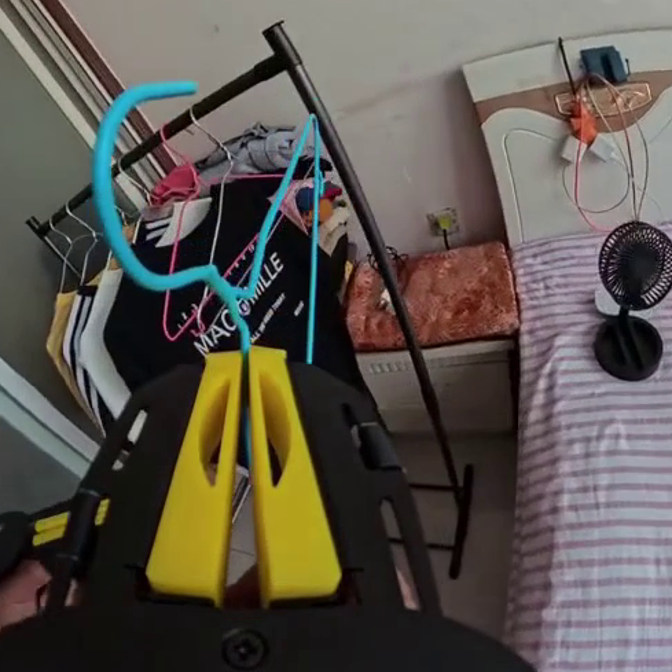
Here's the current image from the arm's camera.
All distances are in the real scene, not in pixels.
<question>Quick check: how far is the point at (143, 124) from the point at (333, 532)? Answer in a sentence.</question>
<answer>It comes to 60.0 inches.</answer>
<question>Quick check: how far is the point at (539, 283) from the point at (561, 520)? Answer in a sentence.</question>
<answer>It comes to 24.1 inches.</answer>
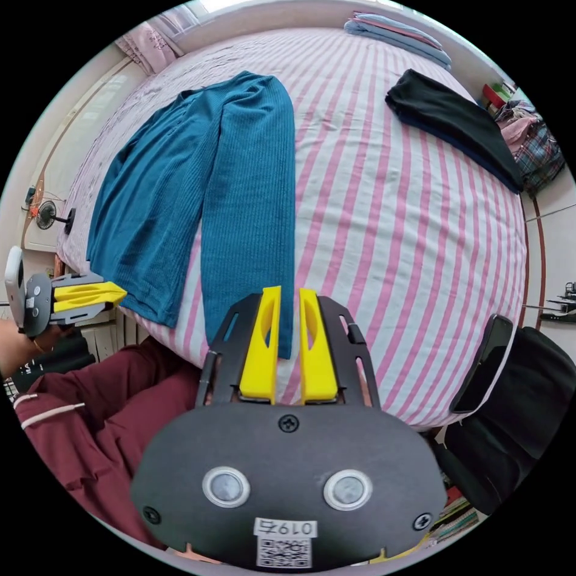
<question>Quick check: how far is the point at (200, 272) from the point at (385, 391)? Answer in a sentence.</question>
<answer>It comes to 11.5 inches.</answer>
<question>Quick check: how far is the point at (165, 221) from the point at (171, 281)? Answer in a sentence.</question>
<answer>It comes to 4.4 inches.</answer>
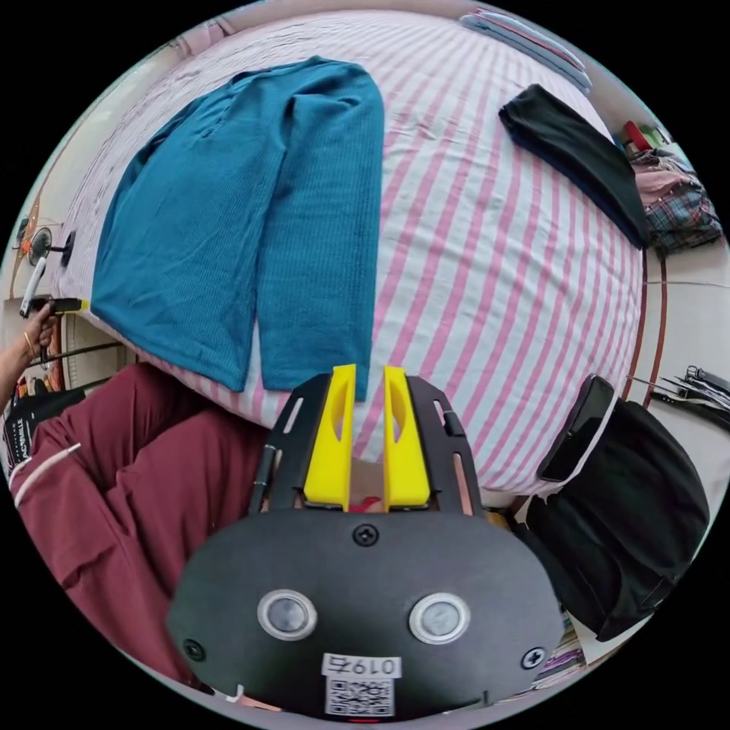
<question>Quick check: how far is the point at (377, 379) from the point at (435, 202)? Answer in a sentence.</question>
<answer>It comes to 7.9 inches.</answer>
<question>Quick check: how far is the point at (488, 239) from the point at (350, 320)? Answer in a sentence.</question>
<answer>It comes to 6.9 inches.</answer>
